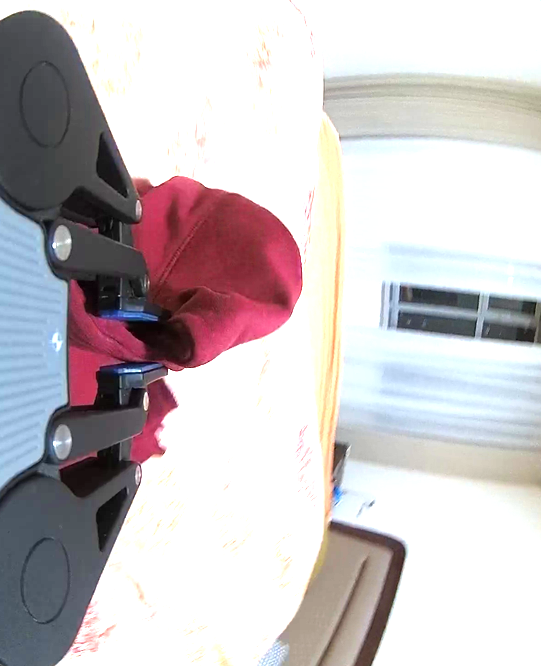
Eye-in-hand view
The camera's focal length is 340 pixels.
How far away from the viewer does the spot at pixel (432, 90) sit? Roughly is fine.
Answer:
Somewhere near 1827 millimetres.
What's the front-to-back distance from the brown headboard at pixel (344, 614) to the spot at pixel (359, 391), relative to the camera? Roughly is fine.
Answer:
My estimate is 1565 millimetres.
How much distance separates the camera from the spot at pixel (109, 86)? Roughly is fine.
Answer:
The spot at pixel (109, 86) sits about 248 millimetres away.
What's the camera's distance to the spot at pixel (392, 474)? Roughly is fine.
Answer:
Somewhere near 2593 millimetres.
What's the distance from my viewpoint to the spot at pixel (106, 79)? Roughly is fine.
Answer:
About 242 millimetres from the camera.
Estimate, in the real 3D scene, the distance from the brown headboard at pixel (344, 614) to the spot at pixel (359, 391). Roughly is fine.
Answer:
Just about 1816 millimetres.
